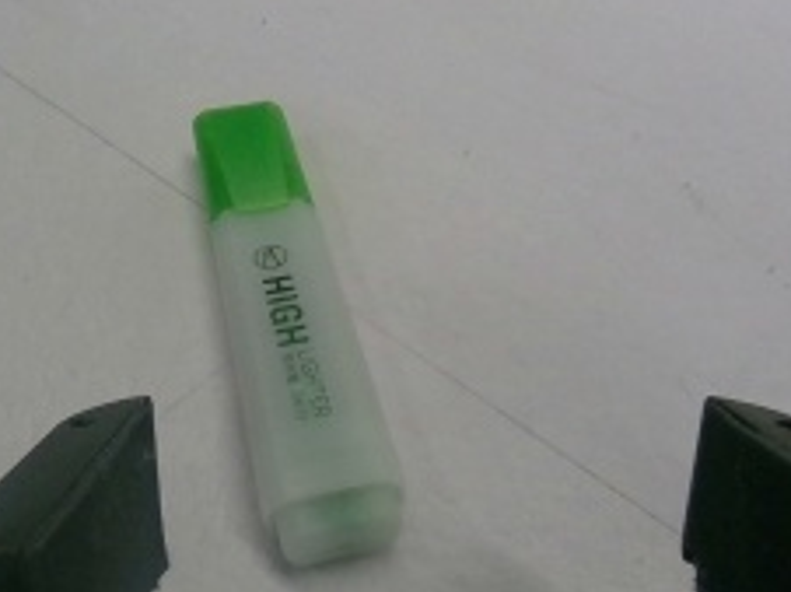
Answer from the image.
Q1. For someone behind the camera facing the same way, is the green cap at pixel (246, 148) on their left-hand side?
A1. yes

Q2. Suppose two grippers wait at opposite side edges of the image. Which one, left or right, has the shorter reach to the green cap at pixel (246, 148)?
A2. left

